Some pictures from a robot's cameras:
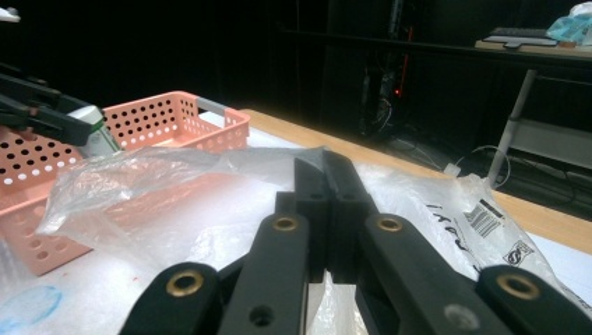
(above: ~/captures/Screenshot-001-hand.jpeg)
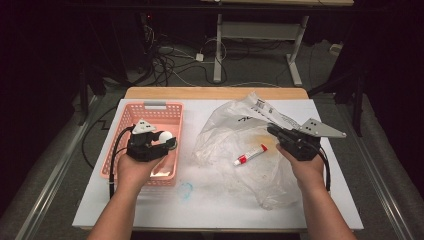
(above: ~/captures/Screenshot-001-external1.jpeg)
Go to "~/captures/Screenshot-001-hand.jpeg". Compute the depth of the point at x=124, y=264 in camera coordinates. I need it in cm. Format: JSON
{"estimate_cm": 30.1}
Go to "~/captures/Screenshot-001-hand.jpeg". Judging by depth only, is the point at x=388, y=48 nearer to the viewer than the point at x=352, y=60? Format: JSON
{"estimate": true}
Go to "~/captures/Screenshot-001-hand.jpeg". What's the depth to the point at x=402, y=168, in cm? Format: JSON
{"estimate_cm": 48.1}
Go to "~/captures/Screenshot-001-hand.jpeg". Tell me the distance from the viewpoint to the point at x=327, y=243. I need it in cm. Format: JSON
{"estimate_cm": 8.5}
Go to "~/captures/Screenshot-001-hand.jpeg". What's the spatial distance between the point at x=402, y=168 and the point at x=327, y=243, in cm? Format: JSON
{"estimate_cm": 42.8}
